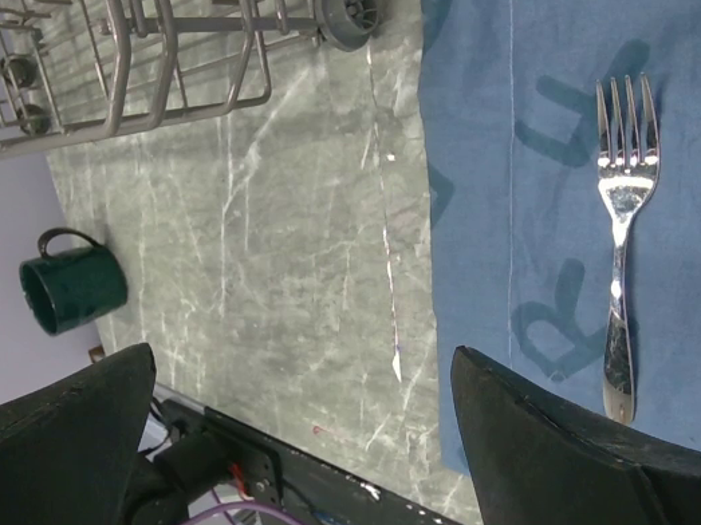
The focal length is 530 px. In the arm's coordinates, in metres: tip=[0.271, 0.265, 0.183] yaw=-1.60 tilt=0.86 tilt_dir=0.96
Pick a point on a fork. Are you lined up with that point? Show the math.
Fork: at (627, 174)
Going straight down, the gripper lands at: (545, 228)
Error right in the picture ~ 0.030 m
Error up in the picture ~ 0.031 m
Picture right, in the arm's axes = (cos(yaw), sin(yaw)) = (cos(-1.60), sin(-1.60)) = (-0.029, -1.000)
Picture up, in the arm's axes = (-sin(yaw), cos(yaw)) = (1.000, -0.029)
Move = error right * picture right + error up * picture up = 0.030 * (-0.029, -1.000) + 0.031 * (1.000, -0.029) = (0.030, -0.031) m
Target = tip + move = (0.271, 0.265) + (0.030, -0.031) = (0.301, 0.234) m
Distance to move = sqrt(0.030**2 + (-0.031)**2) = 0.043 m
Lined up (within 0.02 m)? 0.043 >= 0.02, so no
